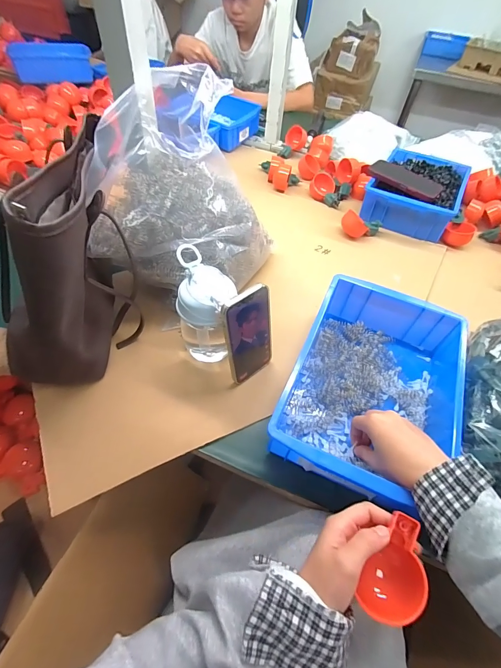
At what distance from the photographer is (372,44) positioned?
1.834 metres

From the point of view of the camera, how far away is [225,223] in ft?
1.671

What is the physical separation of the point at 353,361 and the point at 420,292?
27.0cm

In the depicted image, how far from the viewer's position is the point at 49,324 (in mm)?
336

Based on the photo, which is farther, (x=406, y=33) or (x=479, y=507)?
(x=406, y=33)

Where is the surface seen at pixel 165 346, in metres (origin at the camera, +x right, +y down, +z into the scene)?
(-0.135, 0.019, 0.515)

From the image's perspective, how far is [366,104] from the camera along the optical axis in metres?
2.212

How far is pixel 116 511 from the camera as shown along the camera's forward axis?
46.7 cm

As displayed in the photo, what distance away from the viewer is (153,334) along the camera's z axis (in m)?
0.525

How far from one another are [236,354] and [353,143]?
851mm

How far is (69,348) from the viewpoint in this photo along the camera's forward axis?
37.2cm

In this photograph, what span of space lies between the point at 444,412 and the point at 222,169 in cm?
48.7

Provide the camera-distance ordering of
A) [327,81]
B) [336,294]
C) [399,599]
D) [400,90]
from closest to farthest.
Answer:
1. [399,599]
2. [336,294]
3. [327,81]
4. [400,90]

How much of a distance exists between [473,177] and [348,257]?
1.625 ft

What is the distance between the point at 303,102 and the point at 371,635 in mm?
1397

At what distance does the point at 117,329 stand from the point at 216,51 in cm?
138.1

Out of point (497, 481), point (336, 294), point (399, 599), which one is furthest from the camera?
point (336, 294)

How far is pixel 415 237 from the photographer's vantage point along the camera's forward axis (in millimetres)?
769

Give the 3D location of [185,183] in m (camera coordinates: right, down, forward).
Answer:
(-0.093, -0.216, 0.468)

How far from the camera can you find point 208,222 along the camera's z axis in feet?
1.606

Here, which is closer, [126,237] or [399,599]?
[399,599]

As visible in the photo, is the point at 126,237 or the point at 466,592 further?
the point at 126,237

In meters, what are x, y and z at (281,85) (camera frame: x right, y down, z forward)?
(0.089, -0.708, 0.928)
